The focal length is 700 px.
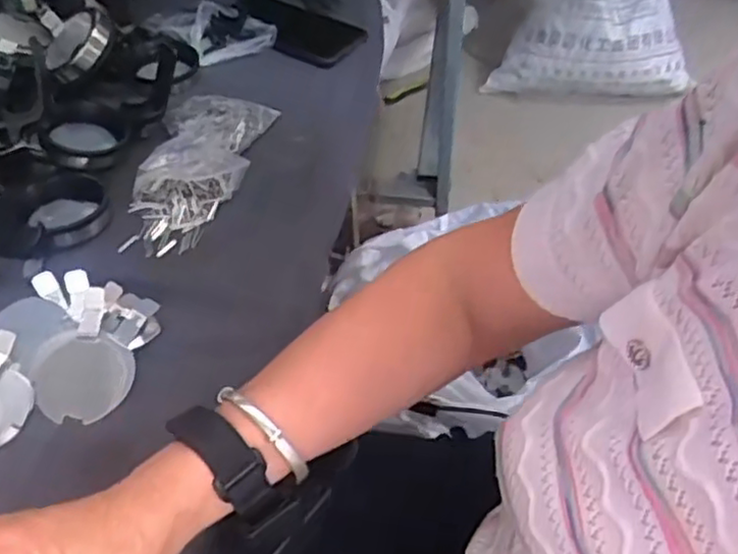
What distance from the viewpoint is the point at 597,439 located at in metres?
0.28

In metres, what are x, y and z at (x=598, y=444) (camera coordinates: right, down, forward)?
(0.090, 0.066, 0.273)

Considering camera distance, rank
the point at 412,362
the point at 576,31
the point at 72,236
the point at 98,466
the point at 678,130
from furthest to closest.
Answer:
the point at 576,31 > the point at 72,236 > the point at 98,466 > the point at 412,362 > the point at 678,130

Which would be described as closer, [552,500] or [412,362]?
[552,500]

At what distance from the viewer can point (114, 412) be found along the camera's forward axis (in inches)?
17.04

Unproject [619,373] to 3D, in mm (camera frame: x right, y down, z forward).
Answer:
(105, 40, 292)

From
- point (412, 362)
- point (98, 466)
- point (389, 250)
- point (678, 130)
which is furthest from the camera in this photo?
point (389, 250)

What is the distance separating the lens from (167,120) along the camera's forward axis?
617 millimetres

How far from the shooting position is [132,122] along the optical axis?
1.970ft

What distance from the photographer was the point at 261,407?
1.176 ft

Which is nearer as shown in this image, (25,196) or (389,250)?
(25,196)

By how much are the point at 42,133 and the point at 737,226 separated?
0.51 metres

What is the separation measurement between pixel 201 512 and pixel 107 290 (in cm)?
19.7

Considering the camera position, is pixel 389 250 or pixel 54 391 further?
pixel 389 250

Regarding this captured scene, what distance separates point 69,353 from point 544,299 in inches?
11.81

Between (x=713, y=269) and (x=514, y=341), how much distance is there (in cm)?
16.8

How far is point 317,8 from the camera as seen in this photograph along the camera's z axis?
775 millimetres

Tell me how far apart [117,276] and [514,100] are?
1231mm

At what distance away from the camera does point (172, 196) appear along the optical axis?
557 mm

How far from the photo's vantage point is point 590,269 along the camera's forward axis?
1.047 ft

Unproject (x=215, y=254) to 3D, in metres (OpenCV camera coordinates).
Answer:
(-0.115, -0.017, 0.520)

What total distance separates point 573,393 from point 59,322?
328mm

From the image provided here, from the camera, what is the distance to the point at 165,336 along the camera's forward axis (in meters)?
0.46
